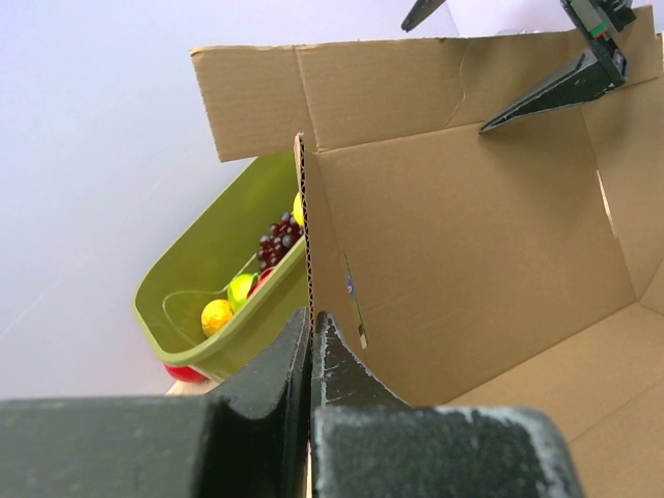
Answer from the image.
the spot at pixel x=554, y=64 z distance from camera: 29.4 centimeters
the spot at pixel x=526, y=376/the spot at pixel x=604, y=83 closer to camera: the spot at pixel x=604, y=83
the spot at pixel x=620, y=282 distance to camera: 34.7 centimeters
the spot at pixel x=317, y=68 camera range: 22.2 centimeters
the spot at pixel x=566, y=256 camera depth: 32.3 centimeters
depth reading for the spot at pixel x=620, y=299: 34.9 centimeters
